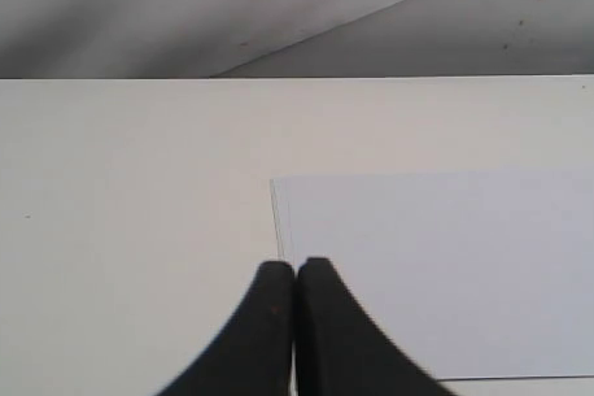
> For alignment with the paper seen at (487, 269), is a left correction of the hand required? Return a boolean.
false
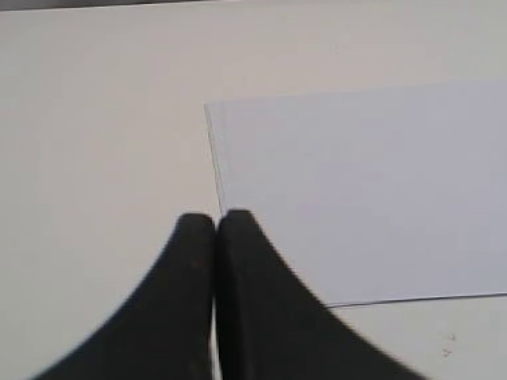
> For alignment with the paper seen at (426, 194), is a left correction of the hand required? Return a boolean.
false
